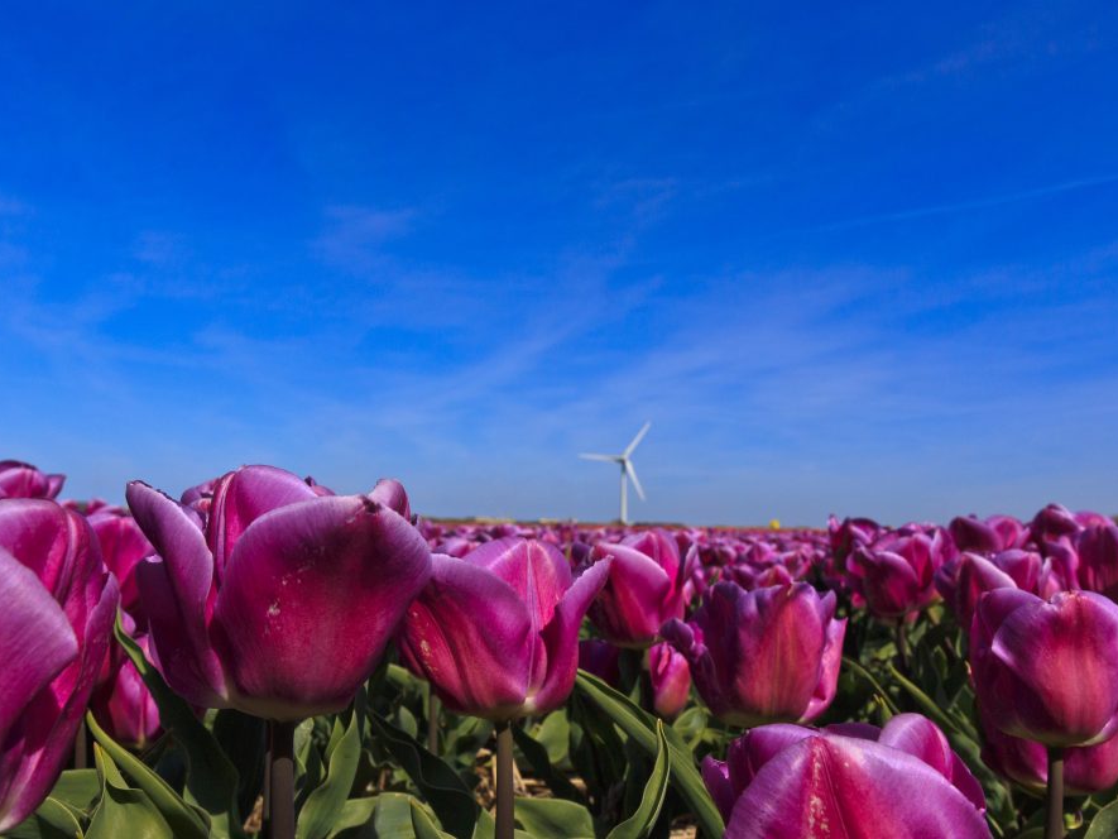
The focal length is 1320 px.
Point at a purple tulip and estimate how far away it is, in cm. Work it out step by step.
Position in the image: (276, 590)
Opposite edges: (143, 600), (428, 578)
Apparent span = sqrt((428 - 143)**2 + (600 - 578)**2) = 286 px
True span ~ 6.8 cm
Depth = focal length * true span / apparent span = 1320 * 6.8 / 286 = 31.4 cm
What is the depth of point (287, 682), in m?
0.32
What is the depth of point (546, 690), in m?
0.38
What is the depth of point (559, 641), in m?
0.38
